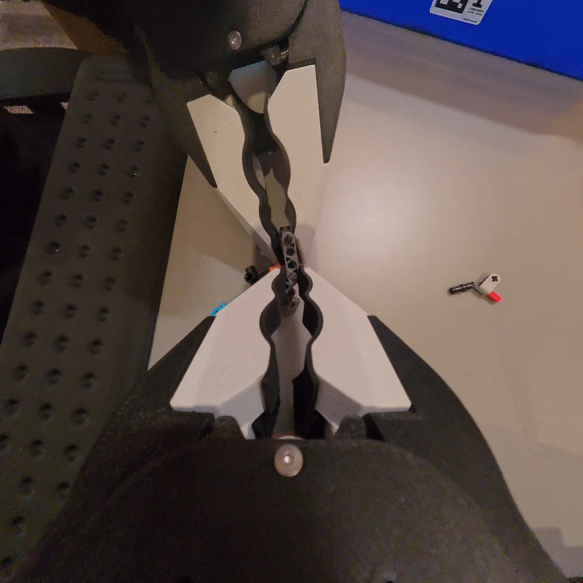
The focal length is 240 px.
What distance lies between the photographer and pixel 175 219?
0.20 metres

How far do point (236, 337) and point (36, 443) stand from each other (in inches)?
7.03

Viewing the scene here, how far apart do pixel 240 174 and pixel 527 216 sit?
0.21 meters

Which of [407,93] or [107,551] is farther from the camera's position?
[407,93]

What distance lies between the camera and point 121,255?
17.5 centimetres

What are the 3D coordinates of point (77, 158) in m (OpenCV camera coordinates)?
(-0.165, -0.102, 0.188)

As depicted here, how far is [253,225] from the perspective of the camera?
149 millimetres

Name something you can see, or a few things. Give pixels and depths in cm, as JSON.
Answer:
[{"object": "slim grey holed beam", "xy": [289, 257], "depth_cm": 14.6}]

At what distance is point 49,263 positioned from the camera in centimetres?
17.5

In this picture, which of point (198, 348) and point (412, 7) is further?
point (412, 7)

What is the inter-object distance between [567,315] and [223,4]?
0.883 feet

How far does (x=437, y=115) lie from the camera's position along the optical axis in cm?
20.3

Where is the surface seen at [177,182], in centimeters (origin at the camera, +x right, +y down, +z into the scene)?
(-9.3, -8.9, 19.9)

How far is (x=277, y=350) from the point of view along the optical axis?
0.585 feet

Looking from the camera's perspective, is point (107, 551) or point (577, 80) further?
point (577, 80)

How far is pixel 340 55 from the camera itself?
0.11m

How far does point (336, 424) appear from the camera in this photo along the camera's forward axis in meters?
0.07

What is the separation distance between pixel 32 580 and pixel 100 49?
2.354 feet
